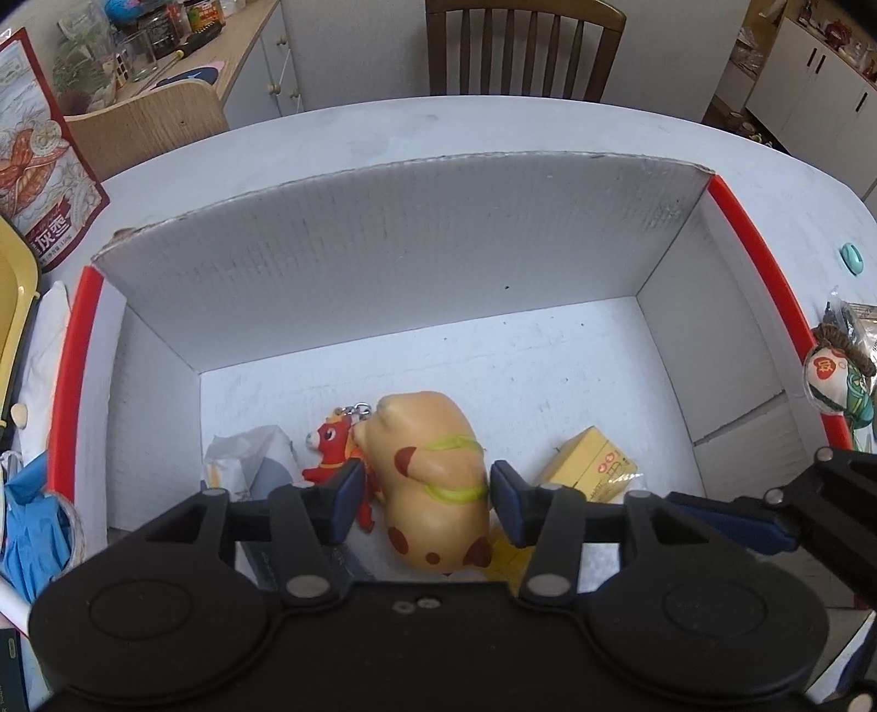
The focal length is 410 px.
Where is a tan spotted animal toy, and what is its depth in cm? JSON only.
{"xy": [432, 482], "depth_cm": 13.6}
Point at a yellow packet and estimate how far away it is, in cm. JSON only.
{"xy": [594, 466], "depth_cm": 16.2}
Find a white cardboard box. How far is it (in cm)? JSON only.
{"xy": [411, 263], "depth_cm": 17.4}
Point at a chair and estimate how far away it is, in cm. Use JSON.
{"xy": [508, 53], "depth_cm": 71.3}
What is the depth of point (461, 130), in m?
0.304
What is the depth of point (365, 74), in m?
0.797
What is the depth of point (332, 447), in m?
0.182
